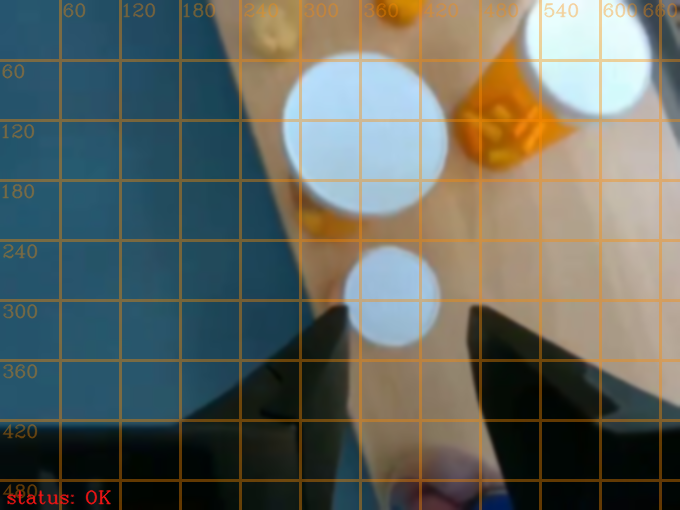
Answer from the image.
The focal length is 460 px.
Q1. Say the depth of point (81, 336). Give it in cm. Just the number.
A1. 20.8

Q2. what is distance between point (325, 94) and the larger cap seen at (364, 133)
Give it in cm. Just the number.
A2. 1.5

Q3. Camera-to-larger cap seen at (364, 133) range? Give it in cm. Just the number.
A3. 12.5

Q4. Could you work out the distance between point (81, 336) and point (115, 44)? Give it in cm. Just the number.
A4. 13.7

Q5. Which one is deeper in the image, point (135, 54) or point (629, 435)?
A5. point (135, 54)

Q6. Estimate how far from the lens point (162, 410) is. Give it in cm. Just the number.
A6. 20.9

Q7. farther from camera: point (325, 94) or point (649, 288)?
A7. point (649, 288)

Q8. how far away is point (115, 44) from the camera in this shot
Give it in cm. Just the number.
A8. 22.7

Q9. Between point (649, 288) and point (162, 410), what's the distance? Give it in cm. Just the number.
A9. 22.8

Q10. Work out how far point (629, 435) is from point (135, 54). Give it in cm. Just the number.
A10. 24.9

